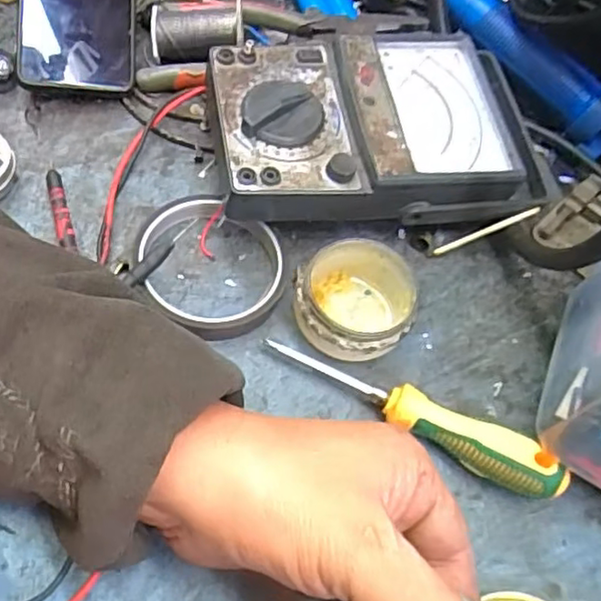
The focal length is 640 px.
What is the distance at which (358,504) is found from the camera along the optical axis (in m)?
0.234

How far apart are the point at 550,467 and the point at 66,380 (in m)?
0.229

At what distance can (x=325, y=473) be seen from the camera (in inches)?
9.38

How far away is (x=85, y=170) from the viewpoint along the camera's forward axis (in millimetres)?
394

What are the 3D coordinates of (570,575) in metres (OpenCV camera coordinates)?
(0.125, 0.131, 0.331)

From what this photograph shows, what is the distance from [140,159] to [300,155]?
0.111 metres

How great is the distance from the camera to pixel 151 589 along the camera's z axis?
0.285 m

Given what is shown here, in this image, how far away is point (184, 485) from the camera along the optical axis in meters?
0.230

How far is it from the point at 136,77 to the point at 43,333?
247 millimetres

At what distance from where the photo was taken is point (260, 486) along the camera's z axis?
8.94 inches

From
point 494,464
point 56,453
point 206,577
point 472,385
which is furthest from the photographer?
point 472,385

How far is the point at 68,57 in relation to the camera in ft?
1.339

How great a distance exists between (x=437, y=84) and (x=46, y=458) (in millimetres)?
316

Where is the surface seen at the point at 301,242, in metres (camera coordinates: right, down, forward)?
(-0.002, -0.035, 0.399)

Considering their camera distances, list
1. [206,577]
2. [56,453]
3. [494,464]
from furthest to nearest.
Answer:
[494,464]
[206,577]
[56,453]

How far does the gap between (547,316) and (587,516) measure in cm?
11.2

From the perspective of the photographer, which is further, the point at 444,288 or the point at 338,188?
the point at 444,288

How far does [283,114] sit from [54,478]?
0.231 metres

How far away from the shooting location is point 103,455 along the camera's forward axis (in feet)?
0.707

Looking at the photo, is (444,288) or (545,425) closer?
(545,425)

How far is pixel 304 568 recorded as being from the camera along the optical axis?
223 millimetres

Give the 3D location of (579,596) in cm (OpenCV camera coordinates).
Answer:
(12.7, 14.0, 32.6)

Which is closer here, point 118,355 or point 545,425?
point 118,355
